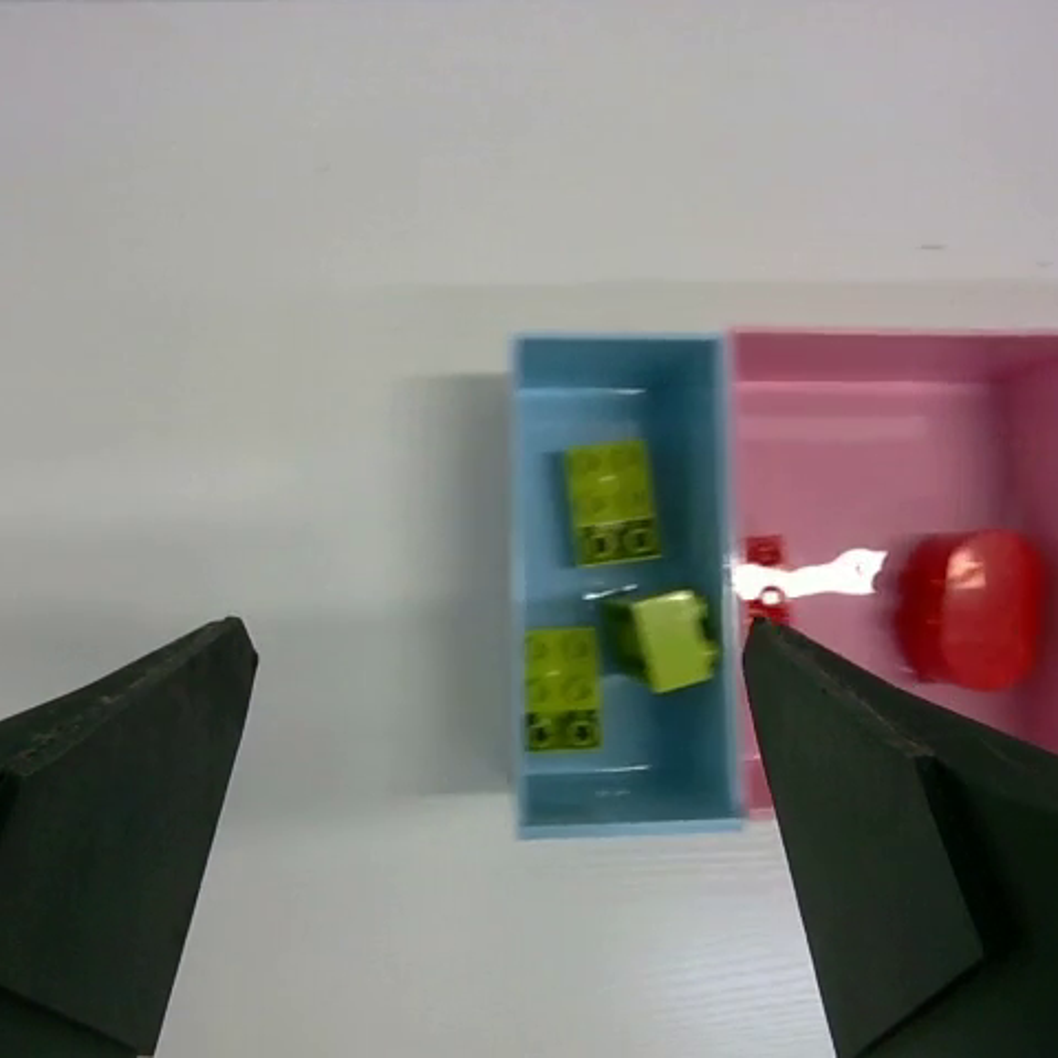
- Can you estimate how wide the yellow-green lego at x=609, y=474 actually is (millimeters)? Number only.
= 32
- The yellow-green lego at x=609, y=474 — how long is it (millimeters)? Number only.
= 47
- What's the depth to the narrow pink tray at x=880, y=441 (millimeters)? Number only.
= 368
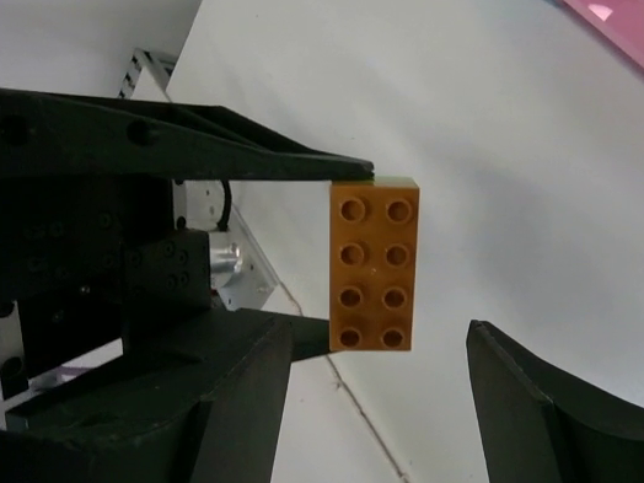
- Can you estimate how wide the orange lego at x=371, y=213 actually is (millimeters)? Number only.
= 30
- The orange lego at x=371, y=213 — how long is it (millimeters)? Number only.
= 64
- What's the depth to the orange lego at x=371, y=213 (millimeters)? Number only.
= 170
